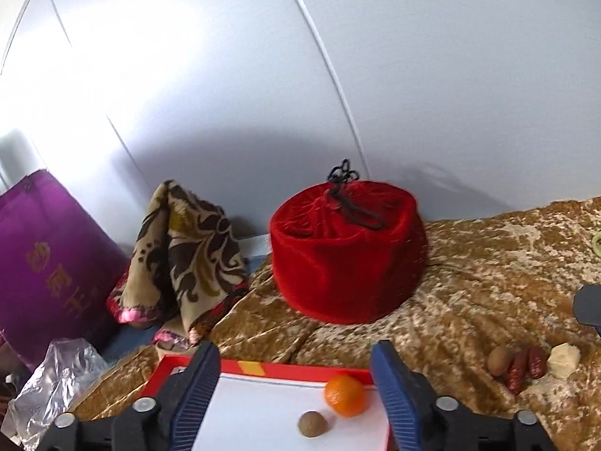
Operator: Pretend the robot grabs the red drawstring pouch and brings it to the patterned cloth at (186, 273). Does the gripper carry it left or right in the frame?
Robot: left
Operator: Quick check: is the red drawstring pouch less than 30 cm wide? True or false?
Robot: true
